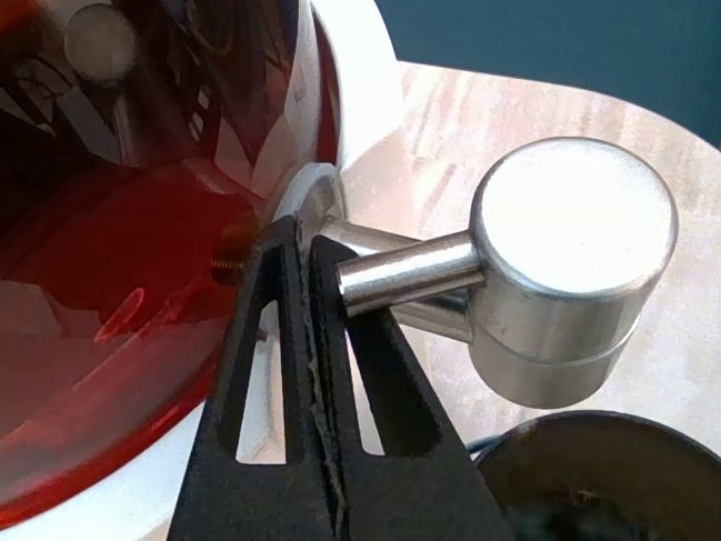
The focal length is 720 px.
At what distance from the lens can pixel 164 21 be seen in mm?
96

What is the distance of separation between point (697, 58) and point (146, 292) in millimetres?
915

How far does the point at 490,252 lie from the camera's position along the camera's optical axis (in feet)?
0.322

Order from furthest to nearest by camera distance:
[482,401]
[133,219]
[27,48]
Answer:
[482,401], [133,219], [27,48]

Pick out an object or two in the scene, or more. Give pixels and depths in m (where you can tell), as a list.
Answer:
- tap [563,266]: 0.095 m
- cup [633,513]

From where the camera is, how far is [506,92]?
1.503 feet

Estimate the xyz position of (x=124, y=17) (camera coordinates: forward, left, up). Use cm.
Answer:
(9.0, 3.1, 3.3)

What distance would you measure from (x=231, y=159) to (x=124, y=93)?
0.084ft

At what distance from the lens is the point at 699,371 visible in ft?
1.220

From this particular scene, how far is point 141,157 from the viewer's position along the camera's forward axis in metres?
0.102

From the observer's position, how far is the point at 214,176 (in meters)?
0.116

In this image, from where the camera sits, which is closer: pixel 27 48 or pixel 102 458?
pixel 27 48

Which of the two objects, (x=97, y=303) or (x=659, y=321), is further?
(x=659, y=321)

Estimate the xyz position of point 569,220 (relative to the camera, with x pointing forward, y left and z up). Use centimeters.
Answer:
(9.8, -2.6, 0.6)

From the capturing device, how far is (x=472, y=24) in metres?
0.970

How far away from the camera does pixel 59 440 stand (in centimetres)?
11.6

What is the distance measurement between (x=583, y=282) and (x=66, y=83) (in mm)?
69
